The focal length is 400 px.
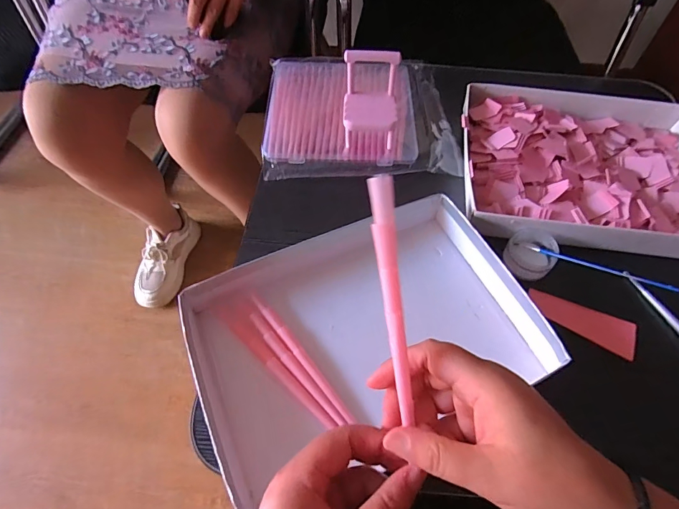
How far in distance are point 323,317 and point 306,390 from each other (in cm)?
7.3

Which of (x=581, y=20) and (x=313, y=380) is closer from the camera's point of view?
(x=313, y=380)

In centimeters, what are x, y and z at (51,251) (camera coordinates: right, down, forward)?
(-75.9, -0.7, 111.0)

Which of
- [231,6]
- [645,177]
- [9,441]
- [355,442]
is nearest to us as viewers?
[355,442]

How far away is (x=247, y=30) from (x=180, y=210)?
518 millimetres

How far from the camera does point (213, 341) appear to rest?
393 millimetres

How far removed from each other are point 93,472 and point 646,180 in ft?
3.47

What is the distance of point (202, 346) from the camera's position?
37.5cm

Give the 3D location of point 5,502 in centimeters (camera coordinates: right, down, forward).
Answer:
(-62.1, 46.4, 78.8)

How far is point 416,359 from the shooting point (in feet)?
0.83

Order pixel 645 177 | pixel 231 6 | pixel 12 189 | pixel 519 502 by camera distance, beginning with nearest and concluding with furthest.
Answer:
pixel 519 502, pixel 645 177, pixel 231 6, pixel 12 189

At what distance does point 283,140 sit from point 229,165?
0.17m

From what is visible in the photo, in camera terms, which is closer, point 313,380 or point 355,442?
point 355,442

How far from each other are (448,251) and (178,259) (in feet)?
2.56

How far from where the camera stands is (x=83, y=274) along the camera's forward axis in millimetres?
1073

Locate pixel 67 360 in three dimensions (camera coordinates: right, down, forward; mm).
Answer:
(-606, 238, 936)

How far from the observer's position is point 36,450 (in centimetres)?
83.7

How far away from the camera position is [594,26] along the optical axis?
0.90 meters

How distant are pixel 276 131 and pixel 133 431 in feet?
2.33

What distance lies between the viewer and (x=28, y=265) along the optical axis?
1087mm

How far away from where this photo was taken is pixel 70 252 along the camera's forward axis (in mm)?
1111

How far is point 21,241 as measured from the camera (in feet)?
3.70

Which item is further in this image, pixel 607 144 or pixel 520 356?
pixel 607 144
